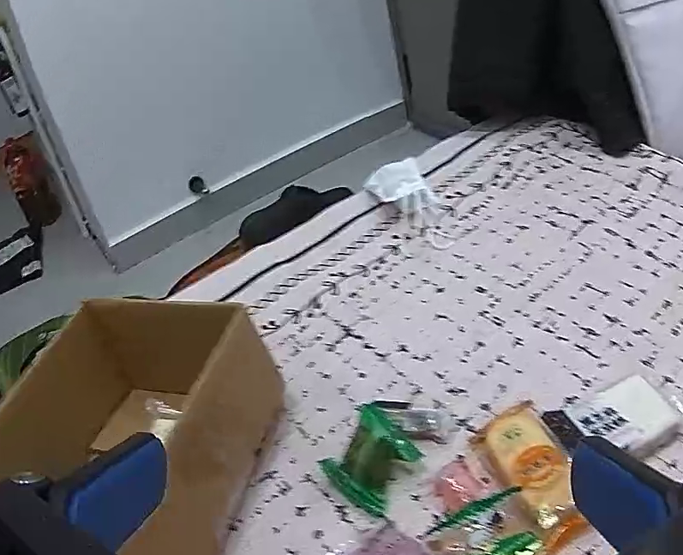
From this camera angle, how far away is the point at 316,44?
1.580m

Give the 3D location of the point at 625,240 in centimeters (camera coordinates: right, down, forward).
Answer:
(23.7, -3.1, 50.0)

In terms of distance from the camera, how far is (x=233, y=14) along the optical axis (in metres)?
1.425

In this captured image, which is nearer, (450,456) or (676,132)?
(450,456)

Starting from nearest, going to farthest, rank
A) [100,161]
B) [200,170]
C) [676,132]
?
[676,132] < [100,161] < [200,170]

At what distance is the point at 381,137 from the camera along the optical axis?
5.910ft

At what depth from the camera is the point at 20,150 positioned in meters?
1.706

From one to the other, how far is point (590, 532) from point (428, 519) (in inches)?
3.86

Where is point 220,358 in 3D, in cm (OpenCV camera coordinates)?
(-7.3, 4.9, 38.1)

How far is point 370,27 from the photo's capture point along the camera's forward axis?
163.8 centimetres

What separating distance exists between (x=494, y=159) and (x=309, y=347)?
291 millimetres

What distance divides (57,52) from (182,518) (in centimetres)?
122.4

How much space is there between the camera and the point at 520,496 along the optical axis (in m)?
0.335

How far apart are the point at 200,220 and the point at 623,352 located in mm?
1307

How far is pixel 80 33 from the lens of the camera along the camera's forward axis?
125.0 centimetres

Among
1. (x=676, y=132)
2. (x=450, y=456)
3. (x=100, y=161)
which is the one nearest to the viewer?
(x=450, y=456)

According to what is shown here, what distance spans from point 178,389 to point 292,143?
125.6 centimetres

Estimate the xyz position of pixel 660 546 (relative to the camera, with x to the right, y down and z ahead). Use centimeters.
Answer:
(3.9, 3.3, 6.7)

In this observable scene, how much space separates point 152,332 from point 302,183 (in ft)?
4.084

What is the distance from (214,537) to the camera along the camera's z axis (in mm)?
358

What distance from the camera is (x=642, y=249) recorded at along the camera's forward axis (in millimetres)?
488

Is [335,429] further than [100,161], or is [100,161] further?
[100,161]

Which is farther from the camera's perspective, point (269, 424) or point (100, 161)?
point (100, 161)
